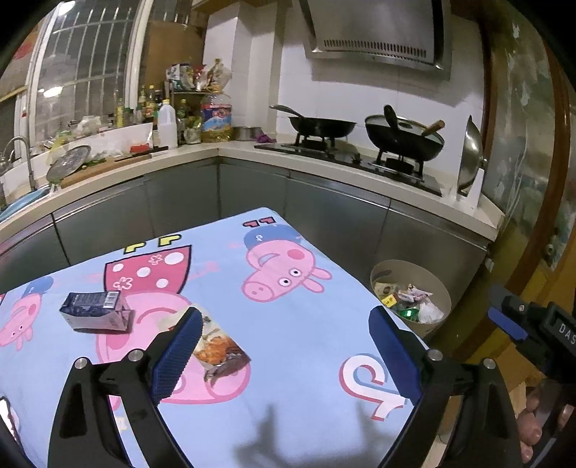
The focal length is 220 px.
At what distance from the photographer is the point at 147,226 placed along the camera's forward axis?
0.756 metres

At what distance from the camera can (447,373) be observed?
5.4 cm

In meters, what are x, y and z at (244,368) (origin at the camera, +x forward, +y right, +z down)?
(0.251, -0.052, 0.155)

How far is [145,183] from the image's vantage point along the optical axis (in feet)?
2.251

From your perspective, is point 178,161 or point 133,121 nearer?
point 178,161

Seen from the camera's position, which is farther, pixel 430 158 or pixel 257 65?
pixel 257 65

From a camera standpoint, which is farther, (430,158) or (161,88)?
(161,88)

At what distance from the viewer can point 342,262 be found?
0.803m

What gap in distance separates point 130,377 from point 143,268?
0.389m

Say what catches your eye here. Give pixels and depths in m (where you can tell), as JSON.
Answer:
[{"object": "desk", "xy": [295, 324], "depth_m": 0.318}, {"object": "dark milk carton", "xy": [95, 311]}, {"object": "beige trash bin", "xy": [437, 288], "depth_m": 0.457}, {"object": "snack wrapper", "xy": [221, 351], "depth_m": 0.243}]

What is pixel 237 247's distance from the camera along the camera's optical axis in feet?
1.501

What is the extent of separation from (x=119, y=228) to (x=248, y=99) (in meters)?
1.098

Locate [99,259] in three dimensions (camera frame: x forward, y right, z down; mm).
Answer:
(377, -427, 26)

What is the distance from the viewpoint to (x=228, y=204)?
40.48 inches

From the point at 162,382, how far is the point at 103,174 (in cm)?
82.0

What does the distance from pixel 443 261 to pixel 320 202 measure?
18.50 inches

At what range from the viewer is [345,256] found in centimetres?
78.2

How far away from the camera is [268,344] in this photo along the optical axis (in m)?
0.286
